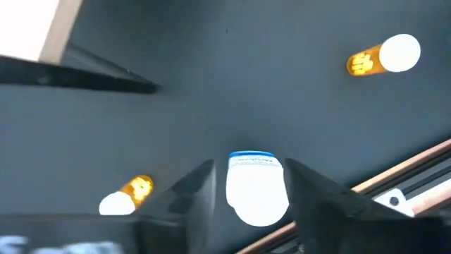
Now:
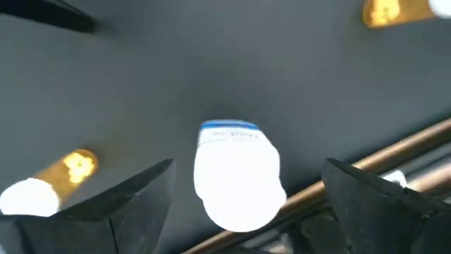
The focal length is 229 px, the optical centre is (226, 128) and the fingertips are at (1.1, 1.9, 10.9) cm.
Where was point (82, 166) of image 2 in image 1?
[143, 187]
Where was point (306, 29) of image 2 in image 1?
[305, 80]
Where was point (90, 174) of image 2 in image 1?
[148, 194]
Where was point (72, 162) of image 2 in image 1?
[136, 184]
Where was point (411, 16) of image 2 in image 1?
[380, 69]
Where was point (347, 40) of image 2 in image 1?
[338, 86]
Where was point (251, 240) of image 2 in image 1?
[278, 249]
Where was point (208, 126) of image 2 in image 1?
[236, 155]
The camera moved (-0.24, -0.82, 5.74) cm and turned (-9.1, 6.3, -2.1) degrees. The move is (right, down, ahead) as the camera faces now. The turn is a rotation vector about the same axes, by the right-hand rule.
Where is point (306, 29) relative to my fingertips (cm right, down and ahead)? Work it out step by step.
In image 1: (305, 80)
Lens distortion: small
Without the rotation = (305, 80) rotated by (9.1, -6.3, 2.1) degrees = (283, 45)
Shift in x = 283 - 306 = -23 px
Pixels from centre = 283 - 226 = 57 px
Depth = (focal length · move right - pixels from centre · move ahead) / shift = (229 · (-0.24) - 57 · 5.74) / (-23) = (-54.96 - 327.18) / (-23) = -382.14 / (-23) = 16.6 cm
Right of the camera = (x - centre x) · depth / focal length = (306 - 226) · 16.6 / 229 = 5.8 cm
Down from the camera = (y - centre y) · depth / focal length = (29 - 128) · 16.6 / 229 = -7.2 cm
From the fingertips = (right, down, depth) - fingertips = (5.8, -7.2, 16.6) - (1.1, 1.9, 10.9) = (4.7, -9.1, 5.7) cm
Between the fingers? no
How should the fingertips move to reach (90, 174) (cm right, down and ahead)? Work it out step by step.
In image 1: (148, 194)
Lens distortion: small
Without the rotation = (148, 194) rotated by (9.1, -6.3, 2.1) degrees = (120, 155)
Shift in x = 120 - 90 = 30 px
Pixels from centre = 120 - 226 = -106 px
Depth = (focal length · move right - pixels from centre · move ahead) / shift = (229 · (-0.24) - (-106) · 5.74) / 30 = (-54.96 - (-608.44)) / 30 = 553.48 / 30 = 18.4 cm
Right of the camera = (x - centre x) · depth / focal length = (90 - 226) · 18.4 / 229 = -10.9 cm
Down from the camera = (y - centre y) · depth / focal length = (174 - 128) · 18.4 / 229 = 3.7 cm
From the fingertips = (right, down, depth) - fingertips = (-10.9, 3.7, 18.4) - (1.1, 1.9, 10.9) = (-12.0, 1.8, 7.5) cm
Between the fingers? no
